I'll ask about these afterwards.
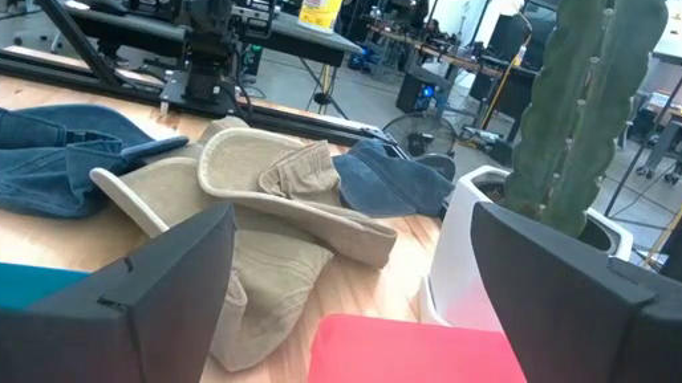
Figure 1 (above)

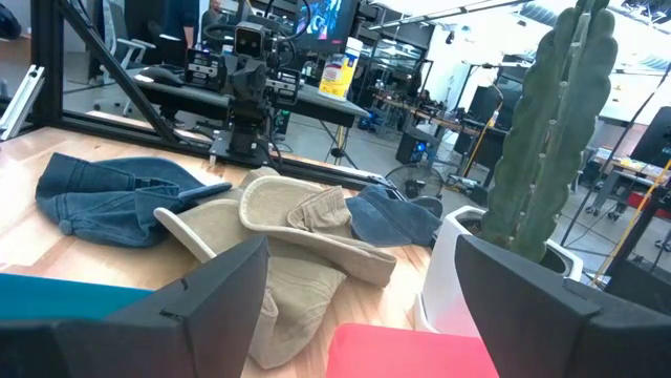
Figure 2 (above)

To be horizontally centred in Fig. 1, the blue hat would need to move right.
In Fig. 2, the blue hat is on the left.
